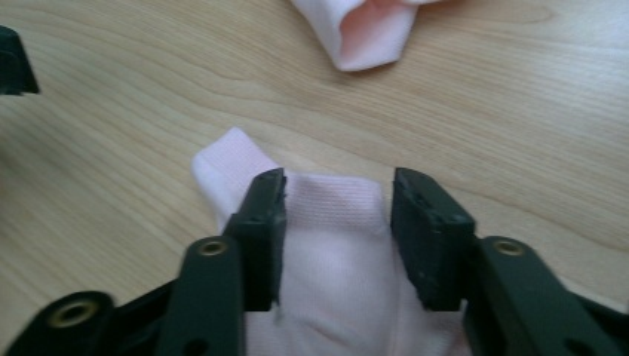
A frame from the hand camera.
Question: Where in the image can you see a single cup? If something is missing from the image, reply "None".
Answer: None

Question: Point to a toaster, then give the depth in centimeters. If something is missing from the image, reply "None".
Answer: None

